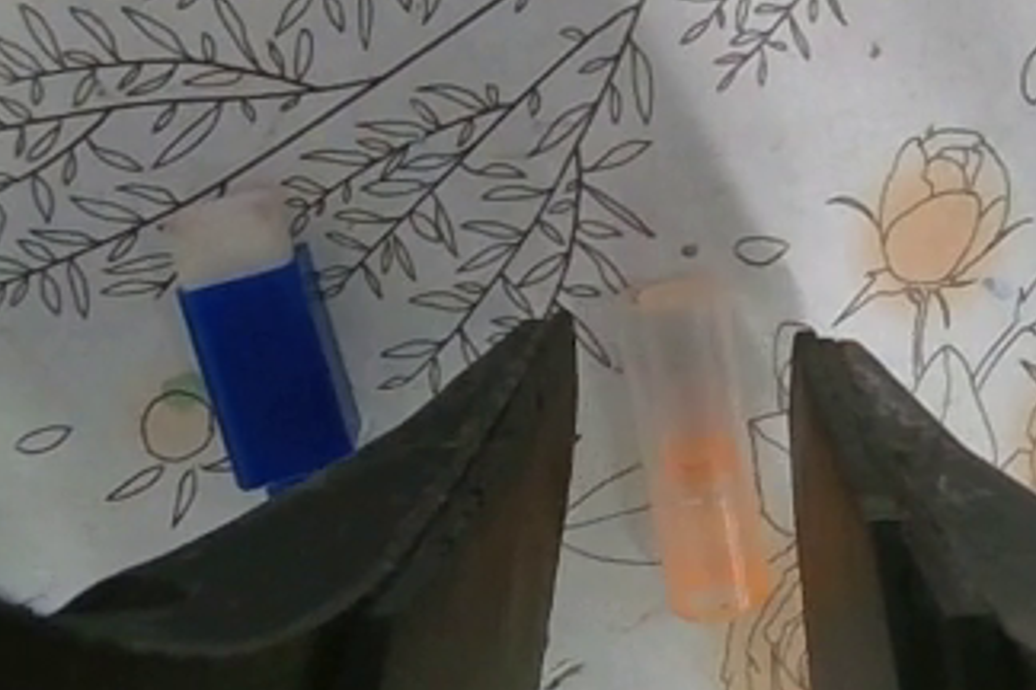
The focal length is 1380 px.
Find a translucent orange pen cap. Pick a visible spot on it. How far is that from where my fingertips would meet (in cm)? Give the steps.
Where the fingertips would meet: pixel (670, 370), depth ≈ 14.9 cm
Translucent orange pen cap: pixel (698, 445), depth ≈ 16.4 cm
Forward = object depth - fingertip depth = 16.4 - 14.9 = 1.5 cm
Right of the fingertips ≈ 0.3 cm
Down from the fingertips ≈ 1.1 cm
Total distance = sqrt(forward^2 + right^2 + down^2) = sqrt(1.5^2 + 0.3^2 + 1.1^2) = 1.9 cm
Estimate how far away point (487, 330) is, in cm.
15.9
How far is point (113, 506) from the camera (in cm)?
15.6
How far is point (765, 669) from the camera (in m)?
0.171
